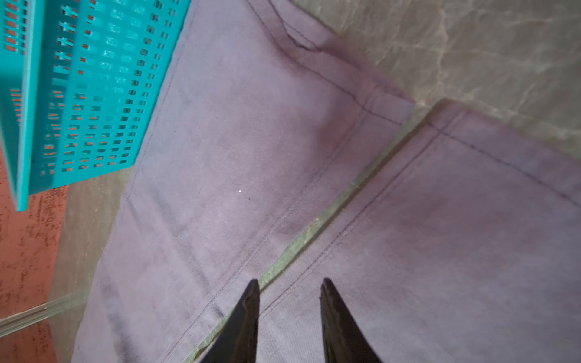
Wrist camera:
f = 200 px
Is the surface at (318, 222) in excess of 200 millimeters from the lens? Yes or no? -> no
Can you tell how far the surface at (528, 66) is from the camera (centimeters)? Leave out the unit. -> 9.0
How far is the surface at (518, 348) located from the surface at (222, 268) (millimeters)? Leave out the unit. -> 198
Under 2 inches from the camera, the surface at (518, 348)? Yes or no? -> no
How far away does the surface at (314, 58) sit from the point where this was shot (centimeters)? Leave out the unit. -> 14.0
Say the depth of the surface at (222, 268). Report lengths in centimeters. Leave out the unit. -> 19.6
